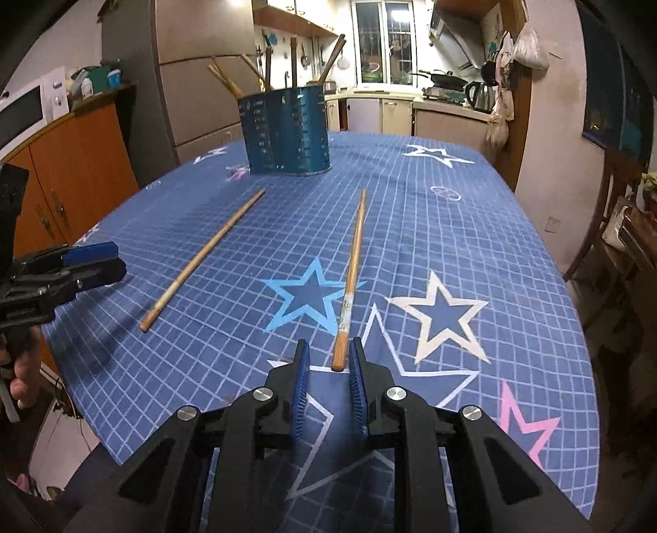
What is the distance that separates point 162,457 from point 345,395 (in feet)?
0.31

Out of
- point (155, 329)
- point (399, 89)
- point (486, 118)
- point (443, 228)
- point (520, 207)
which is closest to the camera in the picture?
point (155, 329)

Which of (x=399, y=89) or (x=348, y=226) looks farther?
(x=399, y=89)

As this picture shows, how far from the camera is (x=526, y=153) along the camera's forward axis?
0.83m

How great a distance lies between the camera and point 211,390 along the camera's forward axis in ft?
0.41

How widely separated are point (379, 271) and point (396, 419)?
130mm

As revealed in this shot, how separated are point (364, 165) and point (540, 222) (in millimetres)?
1318

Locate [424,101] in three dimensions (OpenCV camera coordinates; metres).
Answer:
(0.550, -1.009, 1.103)

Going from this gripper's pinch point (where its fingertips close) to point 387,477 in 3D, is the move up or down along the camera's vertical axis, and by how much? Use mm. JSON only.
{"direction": "down", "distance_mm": 53}

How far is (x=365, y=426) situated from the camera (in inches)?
2.63

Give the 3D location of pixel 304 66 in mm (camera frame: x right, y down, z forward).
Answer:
(-287, -2583, 2258)

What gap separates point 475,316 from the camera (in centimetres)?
14.8

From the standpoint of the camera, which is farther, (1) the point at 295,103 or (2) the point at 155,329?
(1) the point at 295,103

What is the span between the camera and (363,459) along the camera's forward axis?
0.307ft

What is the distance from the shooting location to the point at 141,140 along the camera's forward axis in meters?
0.74

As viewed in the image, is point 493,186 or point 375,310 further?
point 493,186

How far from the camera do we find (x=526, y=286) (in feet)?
0.53

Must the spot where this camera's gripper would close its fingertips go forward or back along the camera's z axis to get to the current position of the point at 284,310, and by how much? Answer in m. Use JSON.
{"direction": "forward", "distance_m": 0.038}

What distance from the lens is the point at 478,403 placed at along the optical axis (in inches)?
4.15

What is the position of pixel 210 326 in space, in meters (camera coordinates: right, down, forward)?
(-0.082, 0.033, 0.160)

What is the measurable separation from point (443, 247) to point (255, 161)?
32.6cm

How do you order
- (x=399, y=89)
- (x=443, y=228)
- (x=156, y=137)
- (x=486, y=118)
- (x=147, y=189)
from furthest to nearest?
(x=399, y=89), (x=486, y=118), (x=156, y=137), (x=147, y=189), (x=443, y=228)

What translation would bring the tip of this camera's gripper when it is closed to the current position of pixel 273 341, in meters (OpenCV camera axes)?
(-0.034, 0.002, 0.019)

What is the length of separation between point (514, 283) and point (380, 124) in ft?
9.64

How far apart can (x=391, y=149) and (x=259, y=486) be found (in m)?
0.54

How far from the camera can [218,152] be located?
629 mm

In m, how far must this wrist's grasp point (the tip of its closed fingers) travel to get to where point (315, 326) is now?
0.03
